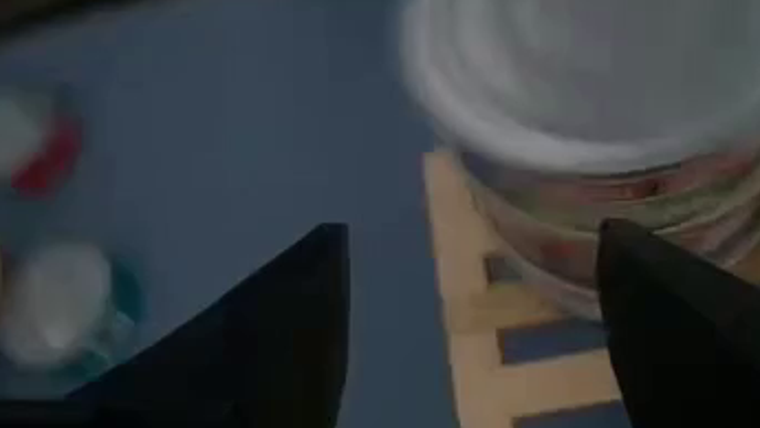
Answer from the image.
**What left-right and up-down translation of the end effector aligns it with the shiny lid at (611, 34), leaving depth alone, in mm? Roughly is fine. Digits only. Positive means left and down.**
[-32, -22]

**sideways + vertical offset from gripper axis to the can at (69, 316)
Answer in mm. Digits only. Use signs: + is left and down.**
[216, 205]

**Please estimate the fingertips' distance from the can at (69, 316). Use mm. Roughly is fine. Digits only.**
403

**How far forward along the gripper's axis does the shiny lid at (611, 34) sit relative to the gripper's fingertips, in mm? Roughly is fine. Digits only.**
50

